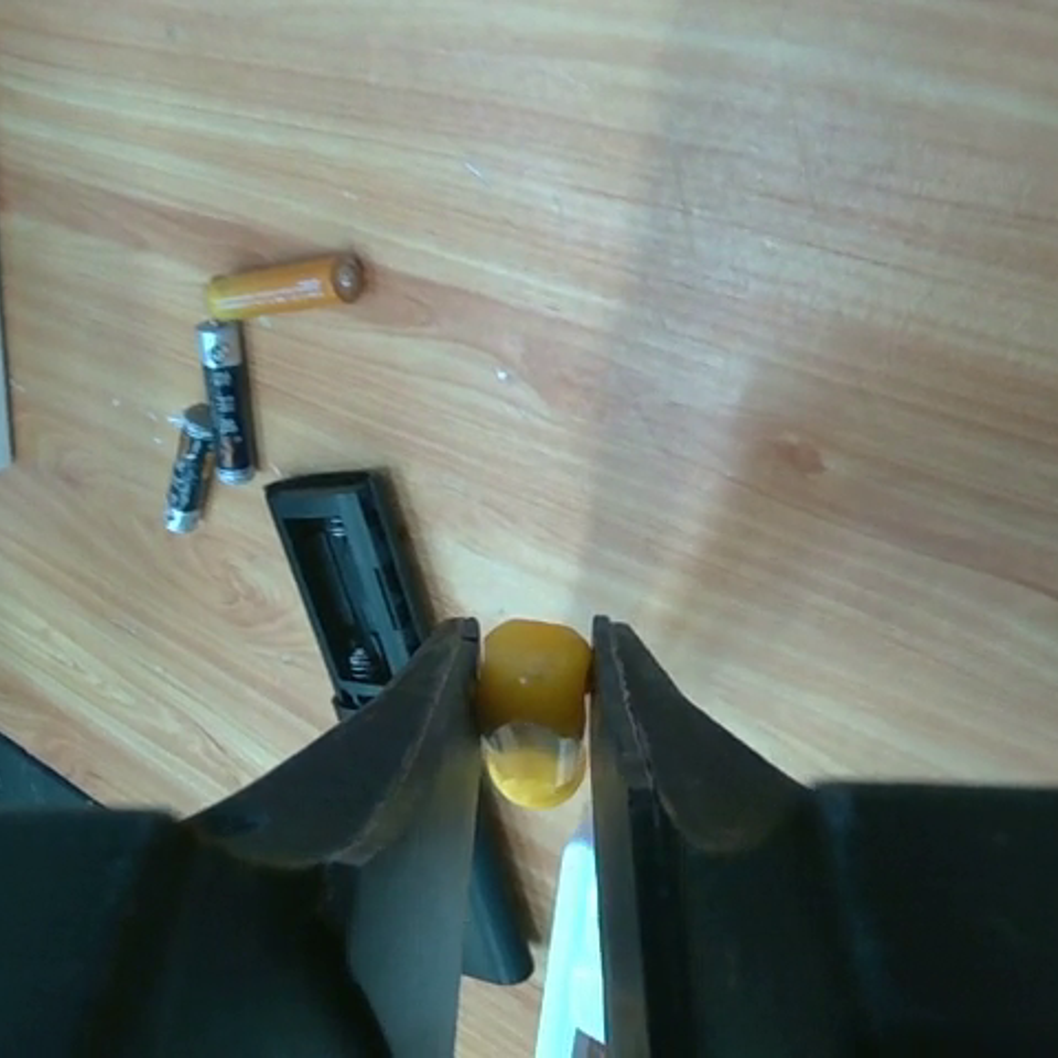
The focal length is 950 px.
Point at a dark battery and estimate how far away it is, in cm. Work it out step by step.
Location: (221, 336)
Edge pixels: (218, 323), (236, 481)
Size in pixels = √((236 − 218)² + (481 − 323)²) = 159 px
True size ≈ 4.1 cm
Depth = focal length × true size ÷ size in pixels = 950 × 4.1 ÷ 159 = 24.5 cm
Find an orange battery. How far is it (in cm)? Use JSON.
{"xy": [311, 285], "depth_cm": 20.2}
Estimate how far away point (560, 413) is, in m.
0.192
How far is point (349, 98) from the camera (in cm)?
18.9
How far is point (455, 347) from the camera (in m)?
0.200
